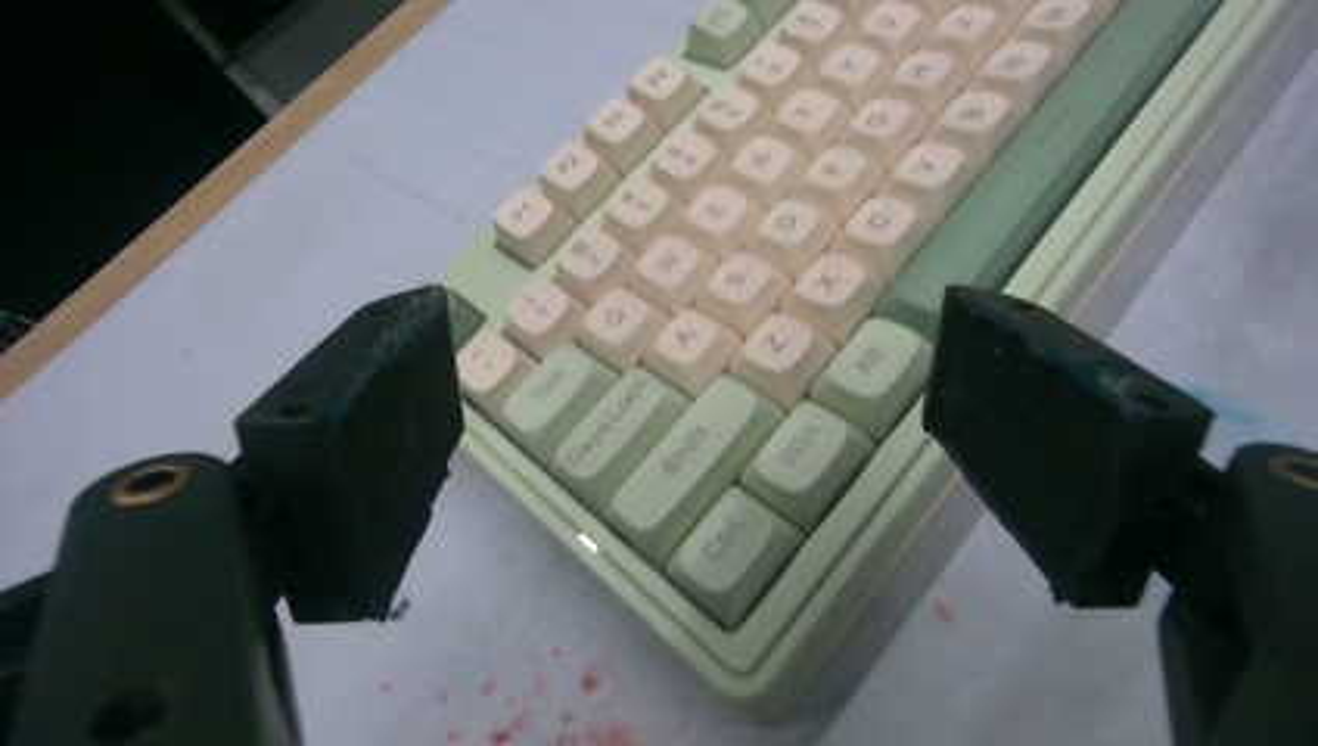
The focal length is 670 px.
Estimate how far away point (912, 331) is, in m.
0.140
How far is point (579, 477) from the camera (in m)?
0.142
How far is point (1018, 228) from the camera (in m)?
0.141
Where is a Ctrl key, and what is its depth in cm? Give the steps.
Location: (738, 548)
Edges: (697, 602), (767, 510)
Size in the image = √((767 − 697)² + (602 − 510)²) = 116 px
Actual size ≈ 2.2 cm
Depth = focal length × actual size ÷ size in the image = 670 × 2.2 ÷ 116 = 12.7 cm
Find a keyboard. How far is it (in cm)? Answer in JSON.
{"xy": [862, 153], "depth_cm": 16.8}
